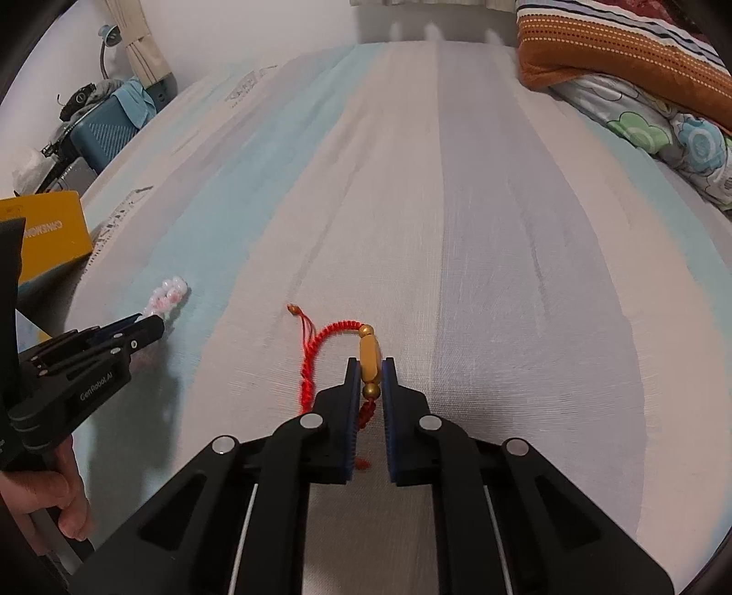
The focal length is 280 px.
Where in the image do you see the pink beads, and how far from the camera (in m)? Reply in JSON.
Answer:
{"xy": [169, 292], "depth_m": 0.194}

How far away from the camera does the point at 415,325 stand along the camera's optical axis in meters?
0.165

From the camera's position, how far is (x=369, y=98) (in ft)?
1.297

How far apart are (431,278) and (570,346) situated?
0.104 metres

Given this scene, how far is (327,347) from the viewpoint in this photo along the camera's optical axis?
162 millimetres

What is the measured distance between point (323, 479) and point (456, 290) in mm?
141

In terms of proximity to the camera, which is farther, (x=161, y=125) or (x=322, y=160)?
(x=161, y=125)

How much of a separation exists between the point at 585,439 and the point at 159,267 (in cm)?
37.8

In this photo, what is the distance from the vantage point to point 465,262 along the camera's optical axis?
188 mm

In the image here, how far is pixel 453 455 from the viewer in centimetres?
6.2

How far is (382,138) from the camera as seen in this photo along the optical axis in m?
0.307

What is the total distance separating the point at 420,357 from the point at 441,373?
0.015 m

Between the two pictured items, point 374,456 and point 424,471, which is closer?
point 424,471

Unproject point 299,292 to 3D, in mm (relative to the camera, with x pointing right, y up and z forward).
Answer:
(-51, 4, 188)

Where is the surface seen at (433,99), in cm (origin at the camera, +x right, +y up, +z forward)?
(9.9, 33.2, 37.7)

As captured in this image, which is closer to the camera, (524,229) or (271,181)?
(524,229)

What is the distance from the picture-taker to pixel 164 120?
0.586 metres

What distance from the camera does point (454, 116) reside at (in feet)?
1.108

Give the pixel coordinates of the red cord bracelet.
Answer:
(320, 338)
